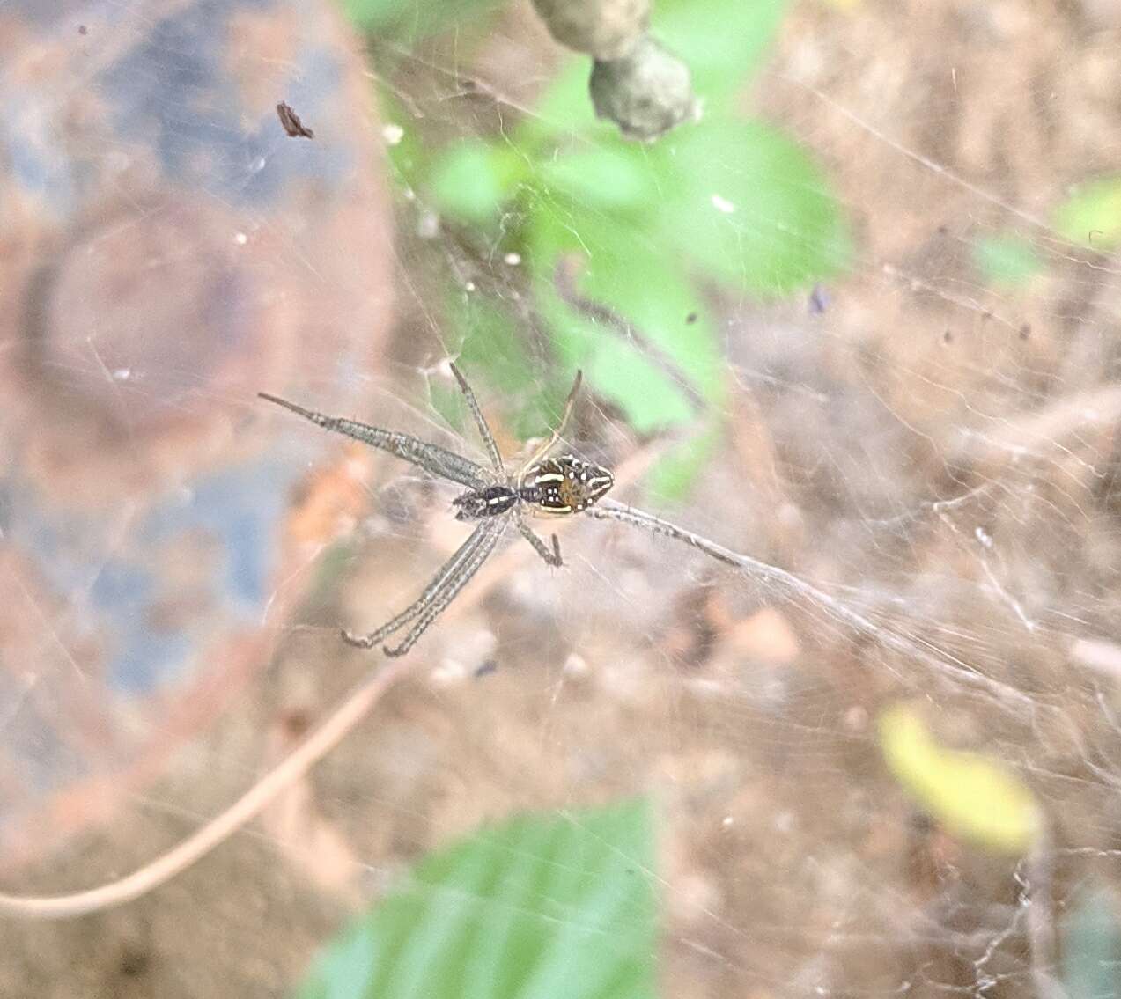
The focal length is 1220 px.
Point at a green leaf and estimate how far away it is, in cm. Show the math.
Location: (632, 300)
Opposite edges: (545, 206), (693, 416)
Apparent size = √((693 − 545)² + (416 − 206)²) = 257 px
True size ≈ 2.3 cm
Depth = focal length × true size ÷ apparent size = 1220 × 2.3 ÷ 257 = 10.9 cm
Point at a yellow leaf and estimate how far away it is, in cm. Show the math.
Location: (960, 785)
Opposite edges: (878, 723), (1034, 841)
Apparent size = √((1034 − 878)² + (841 − 723)²) = 196 px
True size ≈ 1.8 cm
Depth = focal length × true size ÷ apparent size = 1220 × 1.8 ÷ 196 = 11.2 cm
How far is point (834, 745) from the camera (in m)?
0.114
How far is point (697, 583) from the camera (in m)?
0.114
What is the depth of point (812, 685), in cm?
11.4
